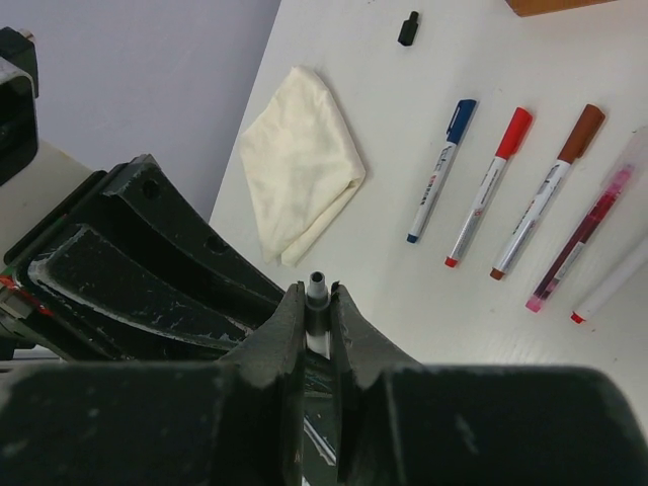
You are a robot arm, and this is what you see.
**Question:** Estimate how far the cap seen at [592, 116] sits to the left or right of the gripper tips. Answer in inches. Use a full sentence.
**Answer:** The sideways correction needed to align the end effector with the cap seen at [592, 116] is 7.5 in right.

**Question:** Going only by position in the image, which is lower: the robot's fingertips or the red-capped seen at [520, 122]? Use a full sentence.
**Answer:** The robot's fingertips are lower in the image.

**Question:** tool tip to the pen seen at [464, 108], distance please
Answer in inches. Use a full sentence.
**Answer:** The gap from the gripper tips to the pen seen at [464, 108] is around 10.9 in.

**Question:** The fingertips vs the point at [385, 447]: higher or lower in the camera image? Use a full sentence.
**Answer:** The fingertips are higher in the camera image.

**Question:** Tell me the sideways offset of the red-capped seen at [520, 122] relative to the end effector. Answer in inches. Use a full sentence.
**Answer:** The arm's lateral step to align the jaws with the red-capped seen at [520, 122] is 6.3 in right.

